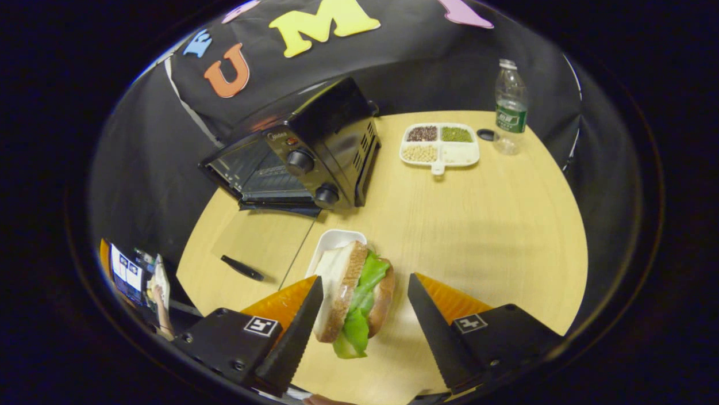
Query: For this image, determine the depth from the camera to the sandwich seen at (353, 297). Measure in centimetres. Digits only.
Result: 11.9
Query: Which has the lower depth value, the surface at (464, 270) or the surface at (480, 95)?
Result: surface at (464, 270)
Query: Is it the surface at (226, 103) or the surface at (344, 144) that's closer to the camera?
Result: surface at (344, 144)
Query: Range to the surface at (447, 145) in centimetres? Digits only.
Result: 30.2
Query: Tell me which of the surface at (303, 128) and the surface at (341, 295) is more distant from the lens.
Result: surface at (303, 128)
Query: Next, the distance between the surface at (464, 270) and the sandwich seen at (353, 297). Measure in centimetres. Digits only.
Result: 14.5
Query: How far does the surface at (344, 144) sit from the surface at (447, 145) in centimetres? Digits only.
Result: 19.3
